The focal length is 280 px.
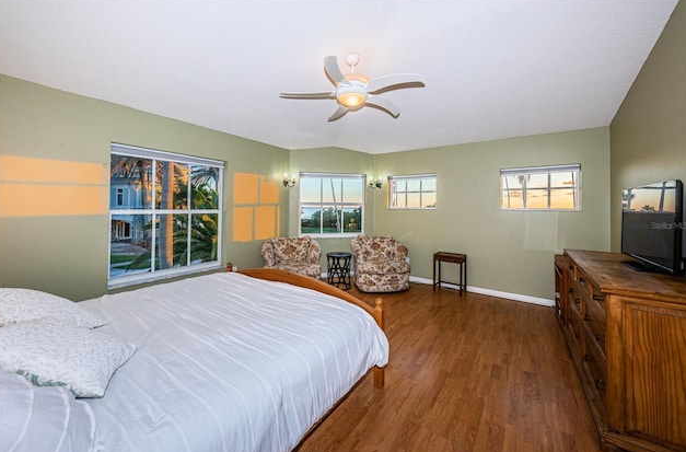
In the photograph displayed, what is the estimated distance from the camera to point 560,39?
1992mm

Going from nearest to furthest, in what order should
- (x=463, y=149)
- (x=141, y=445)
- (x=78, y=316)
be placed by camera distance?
(x=141, y=445)
(x=78, y=316)
(x=463, y=149)

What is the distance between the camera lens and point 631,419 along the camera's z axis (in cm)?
150

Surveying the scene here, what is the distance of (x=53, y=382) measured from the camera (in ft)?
3.04

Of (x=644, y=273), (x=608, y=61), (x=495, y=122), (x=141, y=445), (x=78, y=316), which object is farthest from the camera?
(x=495, y=122)

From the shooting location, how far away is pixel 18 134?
245 centimetres

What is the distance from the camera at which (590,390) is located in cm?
195

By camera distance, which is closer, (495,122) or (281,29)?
(281,29)

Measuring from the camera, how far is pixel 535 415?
1.89 m

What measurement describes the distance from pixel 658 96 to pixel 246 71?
3.27 m

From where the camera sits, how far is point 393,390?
2.14 meters

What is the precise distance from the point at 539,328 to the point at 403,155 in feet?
11.9

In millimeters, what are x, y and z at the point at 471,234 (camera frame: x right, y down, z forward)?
(2219, 151, 4817)

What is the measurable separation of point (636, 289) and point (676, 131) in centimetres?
125

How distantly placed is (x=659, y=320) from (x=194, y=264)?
4617 millimetres

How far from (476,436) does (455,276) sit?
3498mm

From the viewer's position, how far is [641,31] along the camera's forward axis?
75.6 inches

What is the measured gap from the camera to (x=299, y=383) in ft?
4.21

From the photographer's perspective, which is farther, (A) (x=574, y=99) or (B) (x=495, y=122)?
(B) (x=495, y=122)

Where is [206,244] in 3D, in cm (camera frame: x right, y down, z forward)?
(-208, 28, 418)

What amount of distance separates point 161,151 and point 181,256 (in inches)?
56.9

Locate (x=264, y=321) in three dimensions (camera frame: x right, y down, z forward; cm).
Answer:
(-48, 58, 167)

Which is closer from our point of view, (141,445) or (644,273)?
(141,445)
